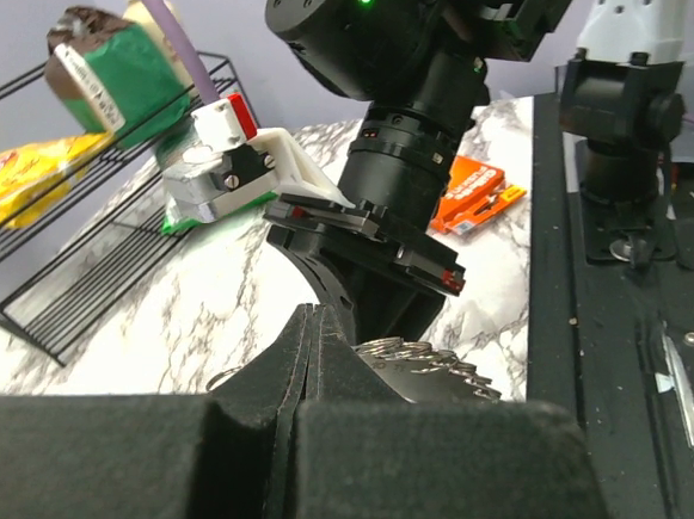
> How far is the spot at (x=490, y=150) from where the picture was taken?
~60.3 cm
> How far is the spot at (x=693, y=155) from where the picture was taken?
~49.1 cm
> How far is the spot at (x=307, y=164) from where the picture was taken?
~21.0 cm
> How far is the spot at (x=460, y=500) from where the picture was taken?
~3.0 cm
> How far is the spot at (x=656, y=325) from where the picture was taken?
~36.6 cm
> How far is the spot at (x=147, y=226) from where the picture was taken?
~69.5 cm
